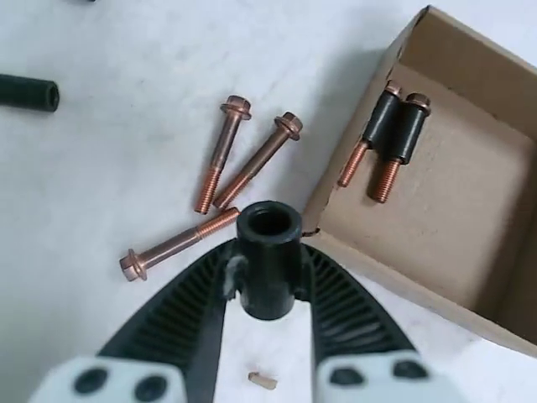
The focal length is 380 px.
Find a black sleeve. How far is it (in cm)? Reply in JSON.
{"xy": [269, 281], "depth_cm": 11.9}
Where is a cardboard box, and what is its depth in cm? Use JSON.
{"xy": [471, 226], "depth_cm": 26.6}
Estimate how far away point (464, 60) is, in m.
0.238
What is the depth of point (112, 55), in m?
0.245
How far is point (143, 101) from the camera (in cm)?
24.5
